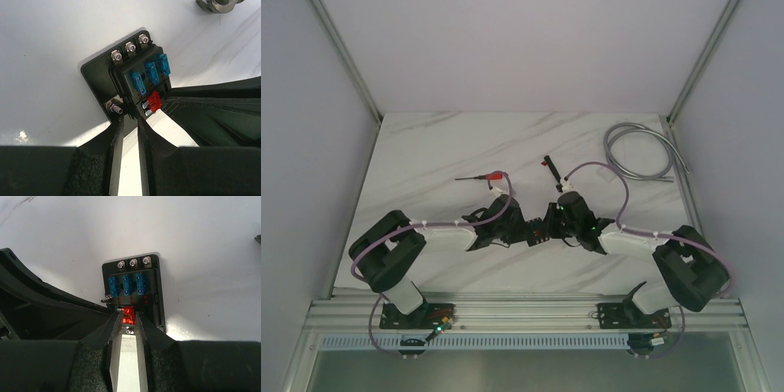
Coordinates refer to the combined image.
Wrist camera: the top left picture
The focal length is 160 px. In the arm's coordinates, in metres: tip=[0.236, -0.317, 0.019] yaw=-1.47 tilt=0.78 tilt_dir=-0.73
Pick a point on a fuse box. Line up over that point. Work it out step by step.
Fuse box: at (134, 81)
Going straight down, the gripper lands at: (119, 114)
Error right in the image ≈ 0.000 m
Error up in the image ≈ 0.038 m
Image right, in the arm's axes = (cos(yaw), sin(yaw)) = (cos(-1.47), sin(-1.47)) = (0.101, -0.995)
Image up, in the arm's axes = (-sin(yaw), cos(yaw)) = (0.995, 0.101)
Move = error right · image right + error up · image up = 0.000 · (0.101, -0.995) + 0.038 · (0.995, 0.101) = (0.038, 0.004) m
New position = tip + move = (0.236, -0.317) + (0.038, 0.004) = (0.274, -0.313) m
Length of the move = √(0.038² + 0.004²) = 0.038 m
Lined up before moving (within 0.02 m)? 0.038 ≥ 0.02, so no
